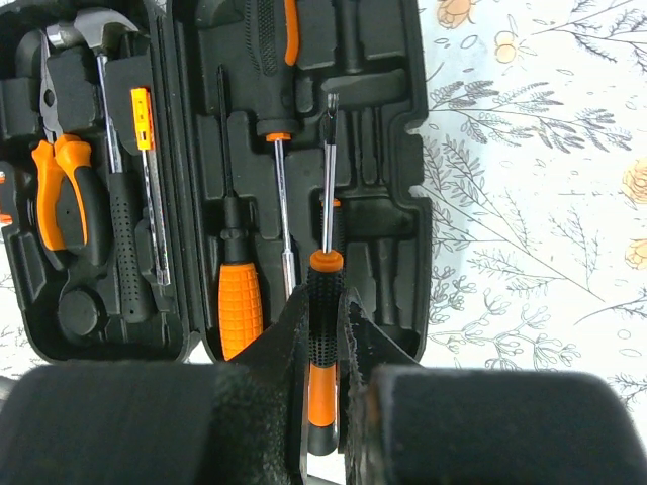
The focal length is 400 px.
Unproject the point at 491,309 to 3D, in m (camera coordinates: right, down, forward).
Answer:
(0.100, 0.038, 0.240)

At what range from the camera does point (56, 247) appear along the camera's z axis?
0.29 m

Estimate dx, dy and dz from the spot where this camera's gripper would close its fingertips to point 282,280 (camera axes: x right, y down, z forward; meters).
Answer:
(-0.028, 0.003, 0.102)

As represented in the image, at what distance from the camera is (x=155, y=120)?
242mm

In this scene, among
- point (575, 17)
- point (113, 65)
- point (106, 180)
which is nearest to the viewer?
point (575, 17)

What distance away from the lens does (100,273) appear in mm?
291

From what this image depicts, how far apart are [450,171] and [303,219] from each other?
0.303ft

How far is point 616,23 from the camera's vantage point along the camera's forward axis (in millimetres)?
206

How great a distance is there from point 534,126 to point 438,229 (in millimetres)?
78

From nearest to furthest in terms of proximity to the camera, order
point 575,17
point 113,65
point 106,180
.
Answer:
point 575,17
point 113,65
point 106,180

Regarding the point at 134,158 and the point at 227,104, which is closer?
the point at 227,104

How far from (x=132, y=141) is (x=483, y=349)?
10.28 inches

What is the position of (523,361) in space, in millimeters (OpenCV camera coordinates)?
(120, 70, 240)

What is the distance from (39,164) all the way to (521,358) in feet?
1.14

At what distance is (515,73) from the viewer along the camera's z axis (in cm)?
22.1

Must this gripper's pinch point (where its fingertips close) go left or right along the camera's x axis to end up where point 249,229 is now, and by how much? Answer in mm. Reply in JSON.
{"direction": "left", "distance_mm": 48}

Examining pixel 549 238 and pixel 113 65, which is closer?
pixel 549 238

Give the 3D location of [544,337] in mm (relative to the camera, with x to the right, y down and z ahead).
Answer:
(130, 54, 235)

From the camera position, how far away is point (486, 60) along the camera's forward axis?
22.4cm

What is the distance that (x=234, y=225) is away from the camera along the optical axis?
24.6 centimetres

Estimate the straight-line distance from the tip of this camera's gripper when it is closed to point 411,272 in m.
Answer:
0.09

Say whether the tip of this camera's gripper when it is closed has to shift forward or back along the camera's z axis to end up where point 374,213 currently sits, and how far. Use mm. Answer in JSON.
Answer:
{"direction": "forward", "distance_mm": 77}

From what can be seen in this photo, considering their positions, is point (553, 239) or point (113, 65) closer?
point (553, 239)

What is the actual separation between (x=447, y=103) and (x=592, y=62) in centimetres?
7.7

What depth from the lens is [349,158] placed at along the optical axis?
22.5 centimetres

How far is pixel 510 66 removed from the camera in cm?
22.1

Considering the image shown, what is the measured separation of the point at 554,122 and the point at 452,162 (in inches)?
2.29
